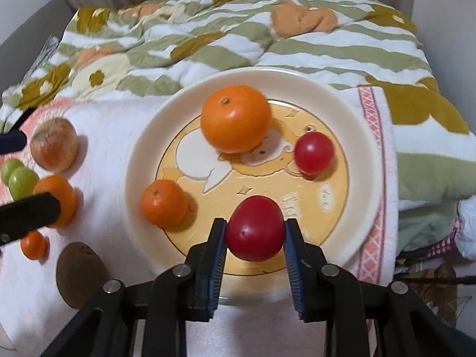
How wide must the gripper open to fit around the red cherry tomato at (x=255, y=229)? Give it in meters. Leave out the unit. 0.029
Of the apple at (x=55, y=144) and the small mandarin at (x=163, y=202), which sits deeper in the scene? apple
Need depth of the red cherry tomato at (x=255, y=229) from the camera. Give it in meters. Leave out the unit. 0.107
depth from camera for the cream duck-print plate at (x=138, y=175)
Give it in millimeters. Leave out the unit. 183
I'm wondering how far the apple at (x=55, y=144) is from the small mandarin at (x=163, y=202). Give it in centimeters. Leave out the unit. 18.0
